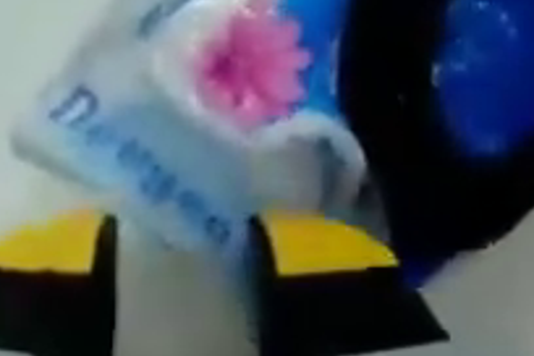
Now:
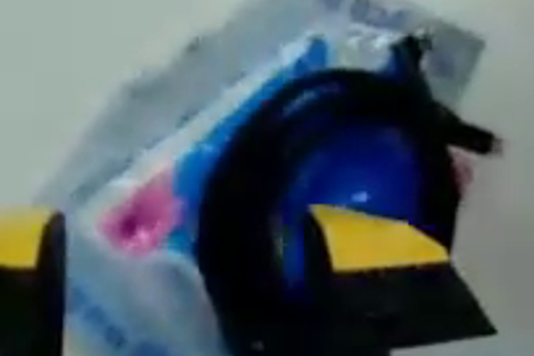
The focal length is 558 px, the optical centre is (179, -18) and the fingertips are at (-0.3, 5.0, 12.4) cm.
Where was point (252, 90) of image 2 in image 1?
out of view
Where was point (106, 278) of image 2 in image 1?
[199, 152]
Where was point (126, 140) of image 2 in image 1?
out of view
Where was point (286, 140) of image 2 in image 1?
out of view
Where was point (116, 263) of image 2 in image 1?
[211, 129]
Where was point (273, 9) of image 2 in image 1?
out of view
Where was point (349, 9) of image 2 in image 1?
out of view
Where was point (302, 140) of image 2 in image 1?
out of view
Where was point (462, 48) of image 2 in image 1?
out of view
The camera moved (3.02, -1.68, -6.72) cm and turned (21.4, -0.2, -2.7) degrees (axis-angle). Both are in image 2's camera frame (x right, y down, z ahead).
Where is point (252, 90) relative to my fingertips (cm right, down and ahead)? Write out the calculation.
Same point in image 1: out of view, so can't triangulate
Estimated depth ≈ 23.6 cm
Right of the camera = (x - centre x) * depth / focal length = (252 - 179) * 23.6 / 558 = 3.1 cm
Down from the camera = (y - centre y) * depth / focal length = (90 - (-18)) * 23.6 / 558 = 4.6 cm
Offset = (right, down, depth) - fingertips = (3.1, 4.6, 23.6) - (-0.3, 5.0, 12.4) = (3.4, -0.4, 11.2) cm
Would closing now pinch that exact spot? no
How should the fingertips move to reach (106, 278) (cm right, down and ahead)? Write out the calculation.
Same point in image 1: (199, 152)
Lens distortion: too large to triangulate
Estimated depth ≈ 18.2 cm
Right of the camera ≈ -2.7 cm
Down from the camera ≈ 10.8 cm
Offset = (right, down, depth) - fingertips = (-2.7, 10.8, 18.2) - (-0.3, 5.0, 12.4) = (-2.4, 5.8, 5.8) cm
Would closing now pinch that exact spot? no
